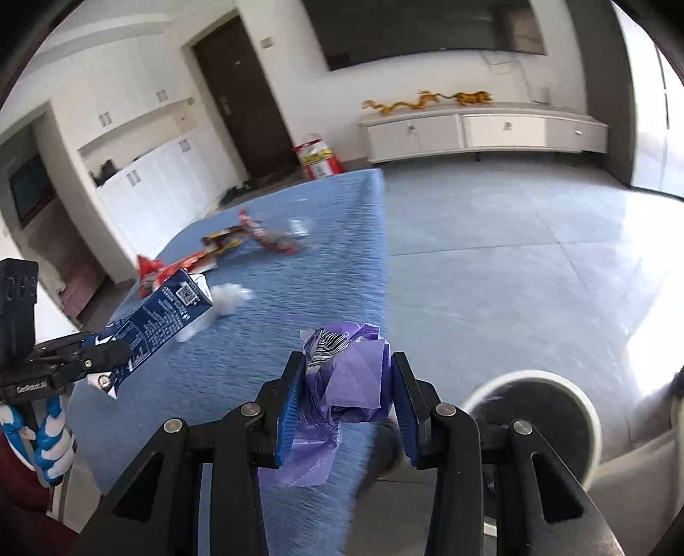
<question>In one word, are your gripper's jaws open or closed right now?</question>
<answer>Closed</answer>
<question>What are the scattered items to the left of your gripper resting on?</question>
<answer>A table with a blue cloth</answer>
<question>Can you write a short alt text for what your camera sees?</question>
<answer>A black gripper holds a crumpled wrapper beside a cloth-covered table in a bright room with a tiled floor.</answer>
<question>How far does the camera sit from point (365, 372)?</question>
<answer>Roughly 9.1 cm</answer>
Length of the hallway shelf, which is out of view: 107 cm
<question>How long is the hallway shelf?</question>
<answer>107 cm</answer>
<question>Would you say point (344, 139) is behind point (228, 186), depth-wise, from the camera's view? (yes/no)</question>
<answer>No</answer>
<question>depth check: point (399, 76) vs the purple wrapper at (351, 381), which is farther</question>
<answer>Point (399, 76)</answer>
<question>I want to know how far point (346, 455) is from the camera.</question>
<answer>Roughly 14.0 cm</answer>
